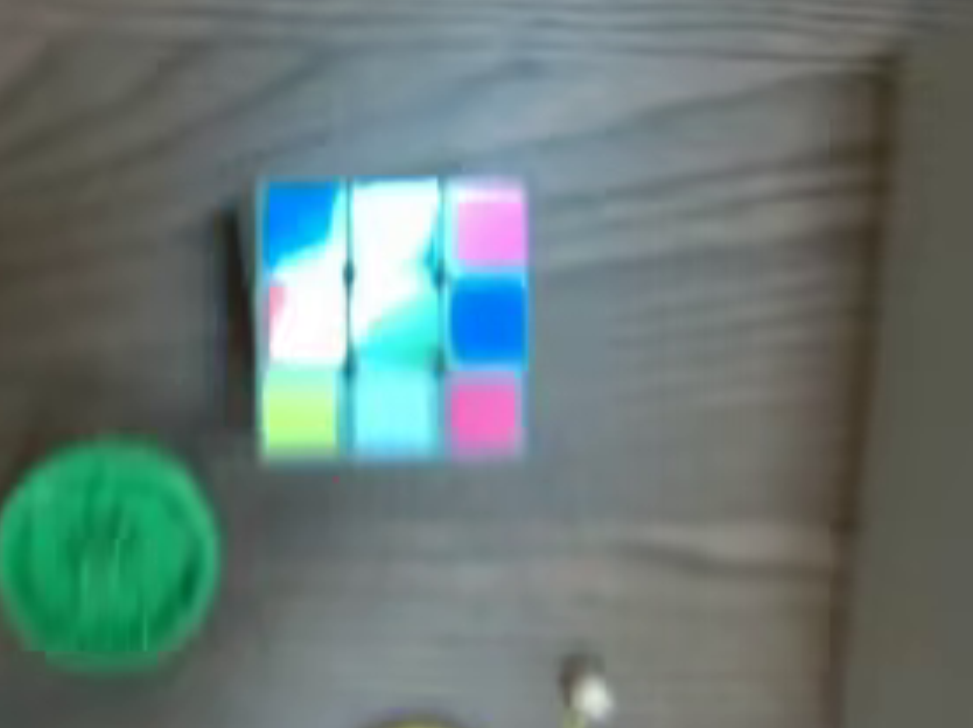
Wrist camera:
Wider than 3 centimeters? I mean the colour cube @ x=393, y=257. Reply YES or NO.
YES
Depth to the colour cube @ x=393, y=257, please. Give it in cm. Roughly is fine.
23 centimeters
